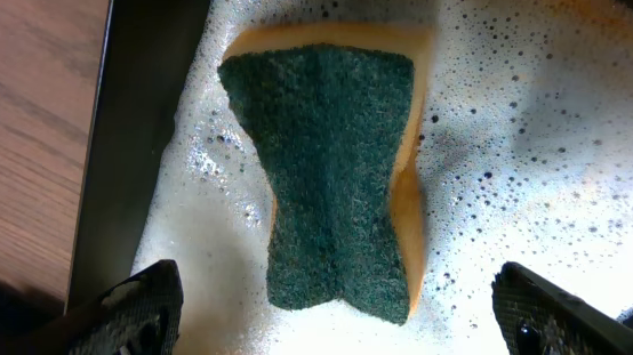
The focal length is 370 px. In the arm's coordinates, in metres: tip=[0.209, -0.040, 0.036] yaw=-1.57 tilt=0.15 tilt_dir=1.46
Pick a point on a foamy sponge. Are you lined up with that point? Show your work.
Foamy sponge: at (329, 174)
Where the gripper would land: (342, 238)
Error right in the image ≈ -0.005 m
Error up in the image ≈ 0.019 m
Image right, in the arm's axes = (cos(yaw), sin(yaw)) = (cos(-1.57), sin(-1.57)) = (0.001, -1.000)
Image up, in the arm's axes = (-sin(yaw), cos(yaw)) = (1.000, 0.001)
Move = error right × image right + error up × image up = -0.005 × (0.001, -1.000) + 0.019 × (1.000, 0.001) = (0.019, 0.005) m
Target = tip + move = (0.209, -0.040) + (0.019, 0.005) = (0.228, -0.035) m
Distance to move = √(0.019² + 0.005²) = 0.01965 m
Lined up (within 0.02 m)? 0.01965 < 0.02, so yes
